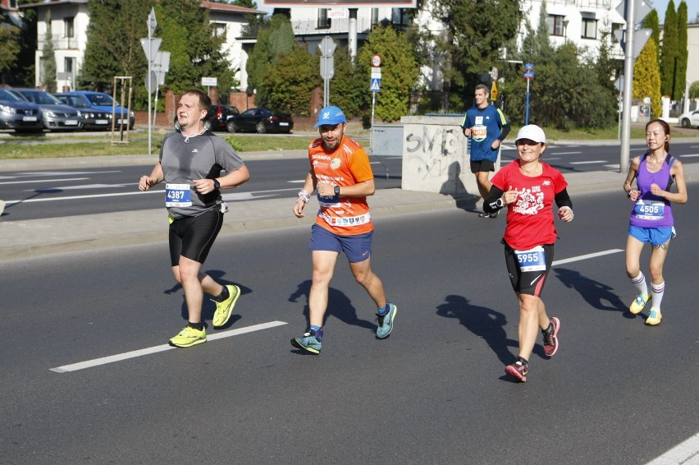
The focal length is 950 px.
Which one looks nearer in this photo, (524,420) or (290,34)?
(524,420)

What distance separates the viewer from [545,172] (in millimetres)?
6273

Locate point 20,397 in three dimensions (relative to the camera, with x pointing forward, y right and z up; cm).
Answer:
(573, -197, -99)

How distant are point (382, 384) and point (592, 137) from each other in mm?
43076

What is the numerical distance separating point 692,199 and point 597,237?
5.94 meters

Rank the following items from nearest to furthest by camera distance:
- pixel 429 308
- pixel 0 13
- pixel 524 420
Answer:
pixel 524 420 → pixel 429 308 → pixel 0 13

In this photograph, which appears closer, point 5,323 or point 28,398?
point 28,398

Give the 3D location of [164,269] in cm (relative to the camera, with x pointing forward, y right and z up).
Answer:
(1016, -197, -39)

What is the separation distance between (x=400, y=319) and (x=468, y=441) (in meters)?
2.98

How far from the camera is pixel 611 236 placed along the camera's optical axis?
13250mm

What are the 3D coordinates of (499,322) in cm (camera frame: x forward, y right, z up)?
(801, 126, -75)

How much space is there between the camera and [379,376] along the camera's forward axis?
20.7ft

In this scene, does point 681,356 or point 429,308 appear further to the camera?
point 429,308

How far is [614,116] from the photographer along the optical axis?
53.4 m

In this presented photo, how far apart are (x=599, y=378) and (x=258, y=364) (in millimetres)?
2300

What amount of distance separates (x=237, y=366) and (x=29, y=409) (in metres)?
1.47

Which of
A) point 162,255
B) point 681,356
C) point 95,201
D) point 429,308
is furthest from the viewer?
point 95,201

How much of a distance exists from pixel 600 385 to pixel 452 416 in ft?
4.02

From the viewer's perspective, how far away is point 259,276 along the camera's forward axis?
32.4 feet

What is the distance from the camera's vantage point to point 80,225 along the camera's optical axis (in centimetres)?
1229

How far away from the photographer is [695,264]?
10961 millimetres

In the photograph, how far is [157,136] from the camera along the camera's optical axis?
118 ft

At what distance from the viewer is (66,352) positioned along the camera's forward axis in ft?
22.4
